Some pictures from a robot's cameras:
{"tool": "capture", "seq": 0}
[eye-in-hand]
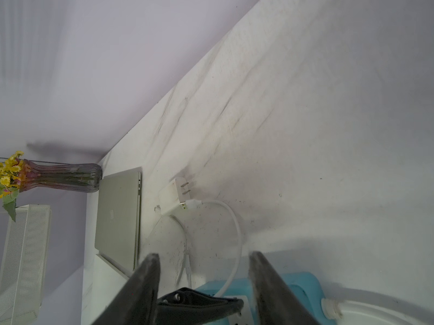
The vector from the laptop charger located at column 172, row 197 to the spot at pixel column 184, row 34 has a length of 26.6 centimeters.
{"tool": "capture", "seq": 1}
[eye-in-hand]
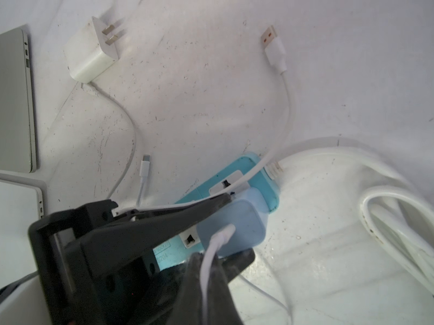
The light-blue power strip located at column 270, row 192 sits 15.2 centimeters from the camera.
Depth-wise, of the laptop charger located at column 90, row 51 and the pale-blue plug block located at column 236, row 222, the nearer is the pale-blue plug block.
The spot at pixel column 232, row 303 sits 6.5 centimeters from the camera.
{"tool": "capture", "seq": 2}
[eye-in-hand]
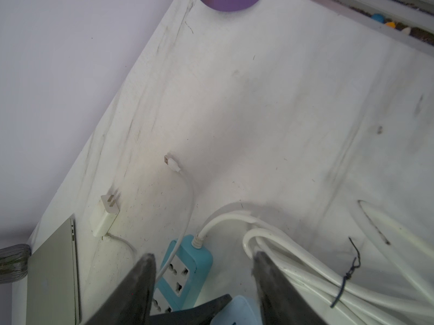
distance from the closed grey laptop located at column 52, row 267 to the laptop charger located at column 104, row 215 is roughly 28.3 centimeters
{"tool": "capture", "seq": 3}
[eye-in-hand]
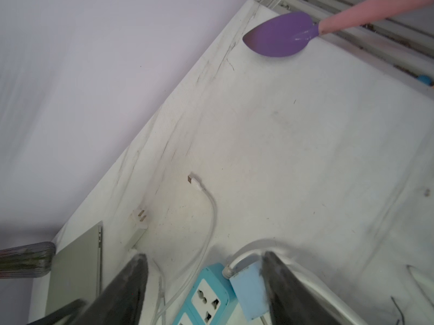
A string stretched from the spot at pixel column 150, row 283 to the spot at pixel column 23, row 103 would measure 41.8 centimeters.
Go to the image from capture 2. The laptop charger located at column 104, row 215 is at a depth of 32.3 centimeters.
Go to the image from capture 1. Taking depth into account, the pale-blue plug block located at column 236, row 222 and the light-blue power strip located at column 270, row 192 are 5.4 centimeters apart.
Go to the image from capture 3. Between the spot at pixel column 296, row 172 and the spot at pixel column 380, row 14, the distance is 18.5 centimeters.
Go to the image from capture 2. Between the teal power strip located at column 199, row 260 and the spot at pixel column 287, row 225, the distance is 10.6 centimeters.
